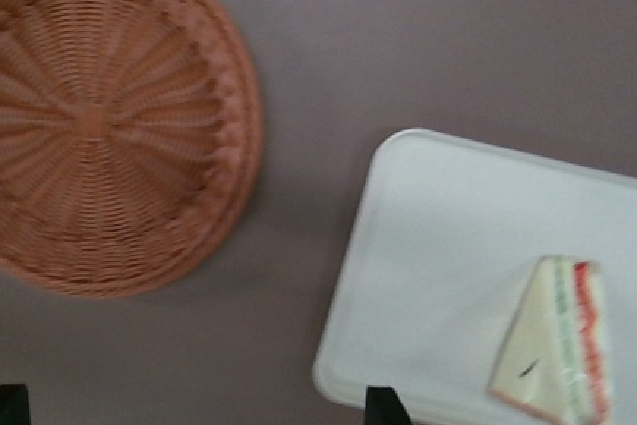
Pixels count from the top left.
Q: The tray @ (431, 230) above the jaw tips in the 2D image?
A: Yes.
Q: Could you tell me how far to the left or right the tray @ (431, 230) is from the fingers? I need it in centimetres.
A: My estimate is 18.0 centimetres to the right.
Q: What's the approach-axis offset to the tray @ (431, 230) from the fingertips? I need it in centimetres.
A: Approximately 33.9 centimetres.
